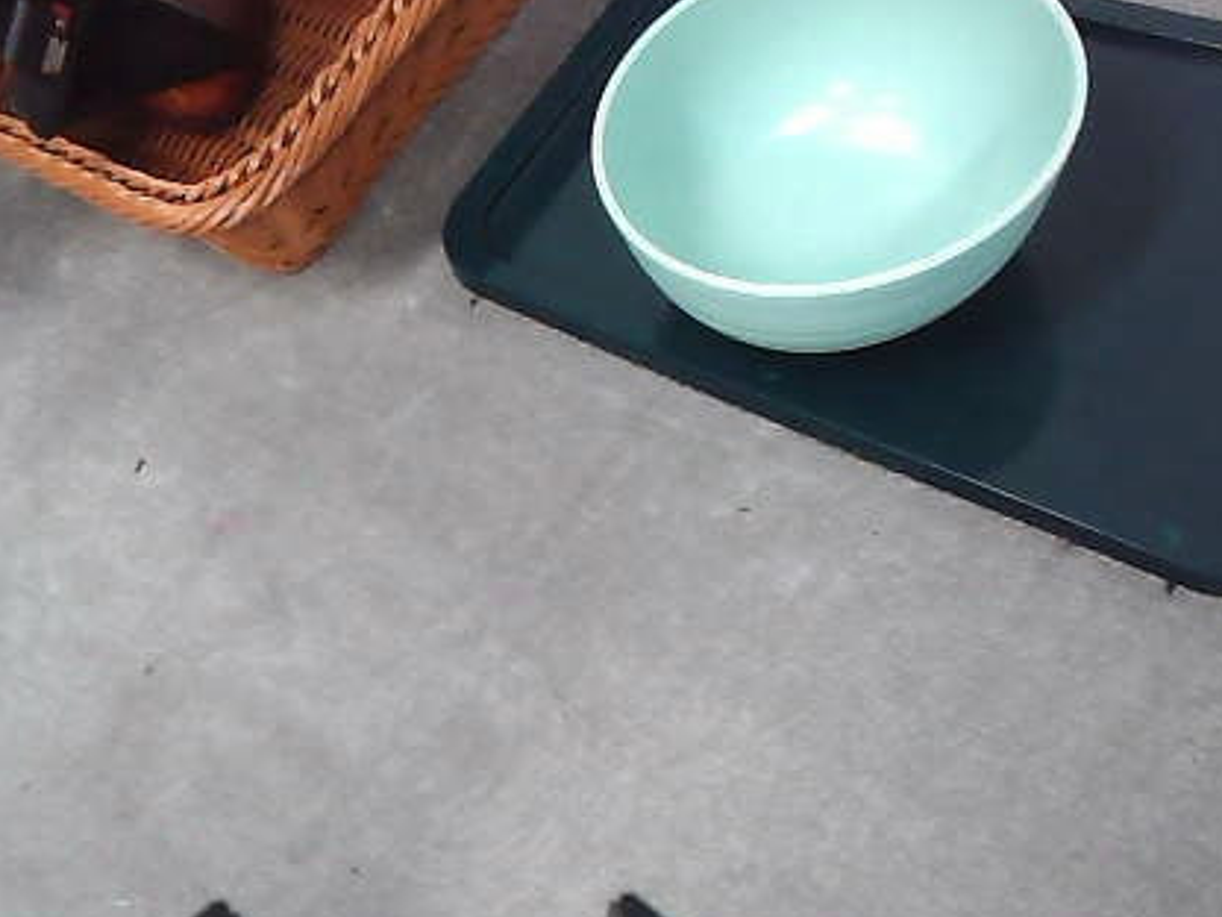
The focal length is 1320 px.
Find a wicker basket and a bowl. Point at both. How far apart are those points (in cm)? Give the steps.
Wicker basket: pixel (371, 48), depth: about 40.0 cm
Bowl: pixel (835, 136), depth: about 38.9 cm
Difference across the image: about 14.0 cm
Depth difference = 40.0 - 38.9 = 1.1 cm
Straight-line distance = sqrt(difference across the image^2 + depth difference^2) = sqrt(14.0^2 + 1.1^2) = 14.0 cm
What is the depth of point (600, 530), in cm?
37.2
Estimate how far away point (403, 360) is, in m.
0.42
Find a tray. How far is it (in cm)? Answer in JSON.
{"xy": [1129, 395], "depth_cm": 33.7}
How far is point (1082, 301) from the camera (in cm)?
35.4
